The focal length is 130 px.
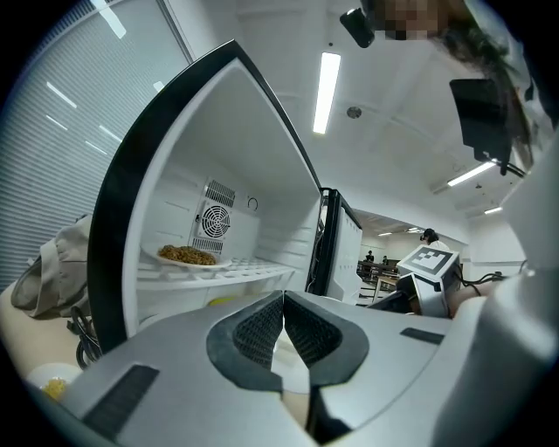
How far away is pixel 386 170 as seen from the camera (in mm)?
2368

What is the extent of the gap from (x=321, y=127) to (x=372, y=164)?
1.635 m

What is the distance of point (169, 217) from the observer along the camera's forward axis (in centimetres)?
22.1

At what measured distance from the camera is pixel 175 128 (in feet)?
0.199

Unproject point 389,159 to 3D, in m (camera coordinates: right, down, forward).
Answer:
(2.488, -1.482, 2.338)

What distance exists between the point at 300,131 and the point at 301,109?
53.0 centimetres

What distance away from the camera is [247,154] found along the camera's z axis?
9.86 inches

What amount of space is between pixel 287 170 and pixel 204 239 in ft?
0.840

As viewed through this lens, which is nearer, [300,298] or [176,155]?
[300,298]

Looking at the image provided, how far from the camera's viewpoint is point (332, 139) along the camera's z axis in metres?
2.378

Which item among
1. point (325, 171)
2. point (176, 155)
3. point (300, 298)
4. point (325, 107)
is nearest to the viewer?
point (300, 298)

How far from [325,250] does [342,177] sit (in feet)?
8.892

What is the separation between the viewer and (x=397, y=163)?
227.9 cm

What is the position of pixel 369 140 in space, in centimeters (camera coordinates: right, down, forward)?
(178.2, -168.8, 209.6)

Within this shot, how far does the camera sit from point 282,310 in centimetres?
9.8

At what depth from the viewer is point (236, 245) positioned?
384mm

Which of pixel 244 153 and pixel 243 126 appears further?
pixel 244 153

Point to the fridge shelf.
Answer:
(254, 270)
